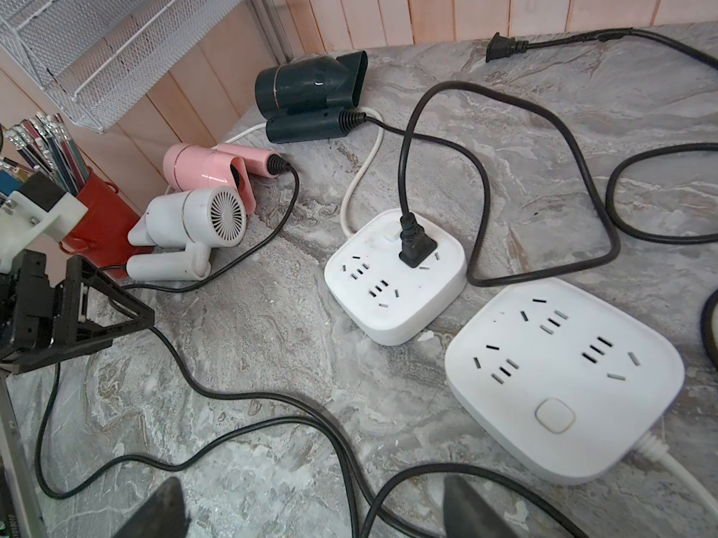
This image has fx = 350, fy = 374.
Prompt: If the robot clears objects from left to right in the image, which does it pick first, the white square power strip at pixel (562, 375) or the black plug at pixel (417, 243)?
Response: the black plug

Prompt: Were the photo reflected across its vertical midline, where would the white square power strip end up, left or right?
Response: left

Prompt: Sweeping your gaze up the frame from its lower edge, which would you notice first, the white square power strip or the black plug?
Response: the white square power strip

